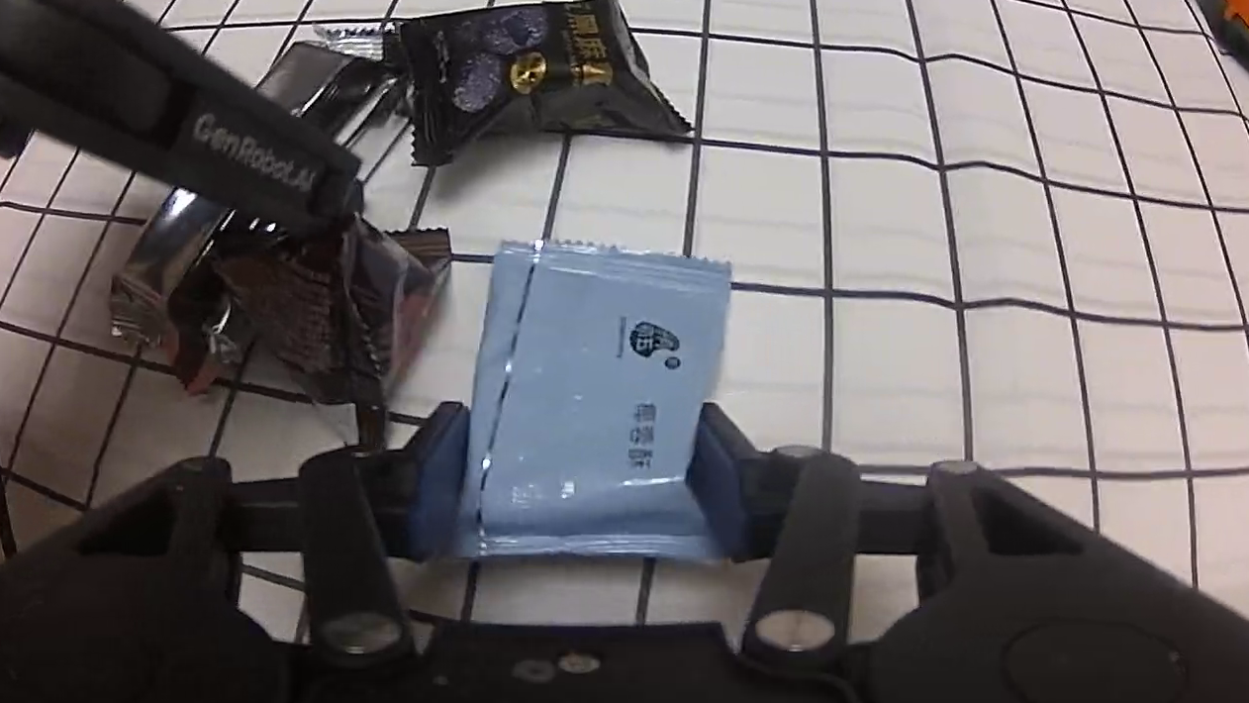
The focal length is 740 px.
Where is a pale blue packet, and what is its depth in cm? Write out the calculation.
Location: (599, 353)
Opposite edges: (473, 397), (700, 407)
Size in pixels = √((700 - 473)² + (407 - 397)²) = 227 px
Real size ≈ 4.5 cm
Distance = focal length × real size / size in pixels = 740 × 4.5 / 227 = 14.7 cm
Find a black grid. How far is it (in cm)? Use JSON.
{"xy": [1011, 224], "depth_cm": 19.2}
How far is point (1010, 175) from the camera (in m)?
0.201
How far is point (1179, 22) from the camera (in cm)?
23.4
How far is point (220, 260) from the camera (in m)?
0.160
